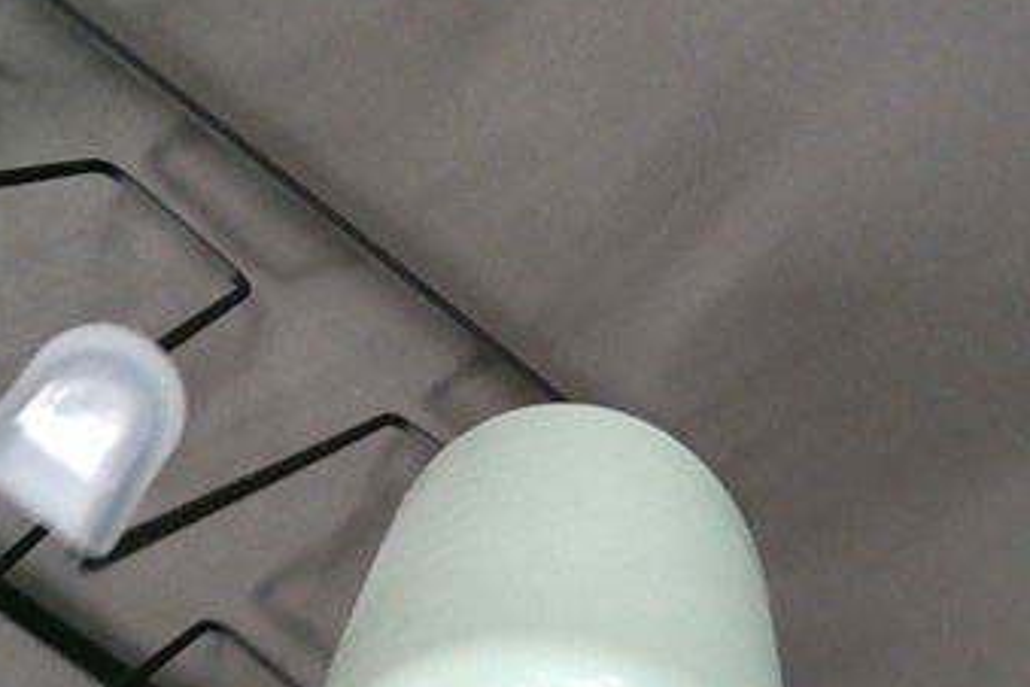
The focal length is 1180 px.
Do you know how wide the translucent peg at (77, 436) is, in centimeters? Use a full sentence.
The translucent peg at (77, 436) measures 1.8 centimeters across.
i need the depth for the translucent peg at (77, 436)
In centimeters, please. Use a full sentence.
The range from the camera to the translucent peg at (77, 436) is 13.4 centimeters.
